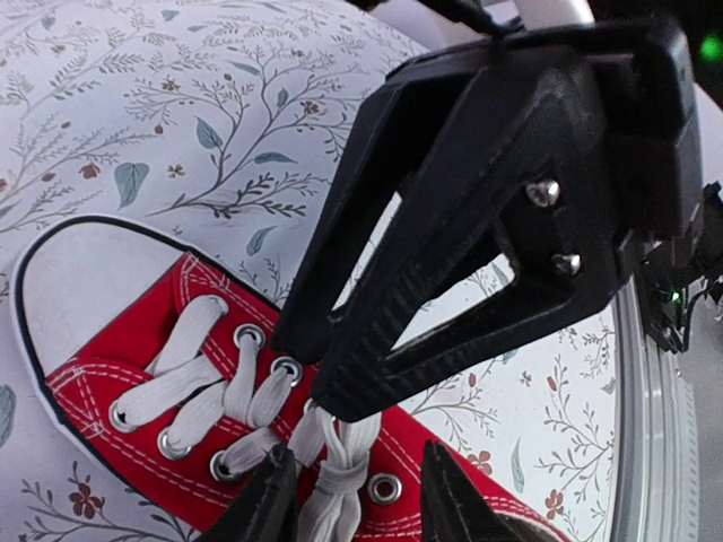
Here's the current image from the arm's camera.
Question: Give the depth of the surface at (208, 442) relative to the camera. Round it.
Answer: 9 centimeters

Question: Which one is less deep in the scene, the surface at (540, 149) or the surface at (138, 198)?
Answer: the surface at (540, 149)

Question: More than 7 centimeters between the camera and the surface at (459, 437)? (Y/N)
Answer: Y

